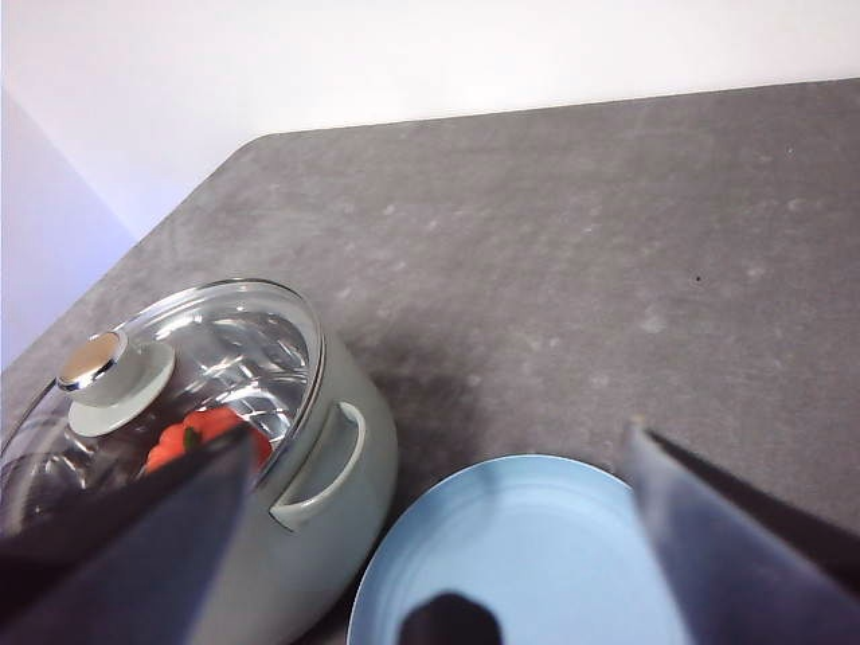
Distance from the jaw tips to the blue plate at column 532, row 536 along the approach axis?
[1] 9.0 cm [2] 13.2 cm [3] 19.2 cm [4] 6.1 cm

[3] 19.2 cm

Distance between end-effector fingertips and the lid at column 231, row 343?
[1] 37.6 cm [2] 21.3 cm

[1] 37.6 cm

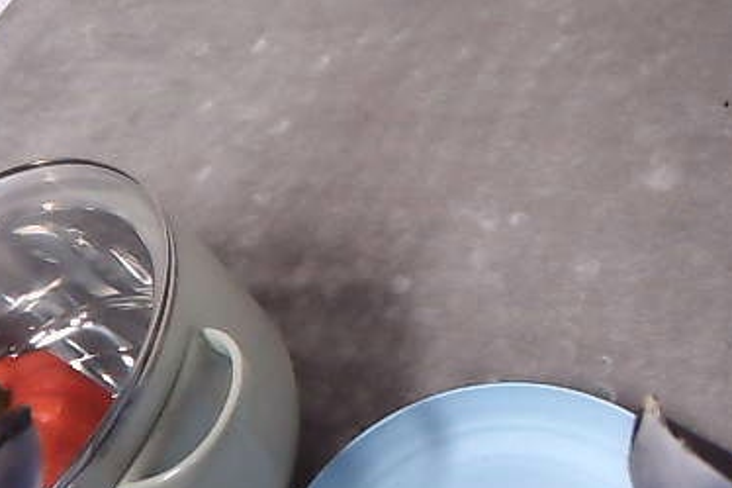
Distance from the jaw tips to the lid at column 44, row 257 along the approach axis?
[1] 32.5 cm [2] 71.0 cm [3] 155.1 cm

[1] 32.5 cm

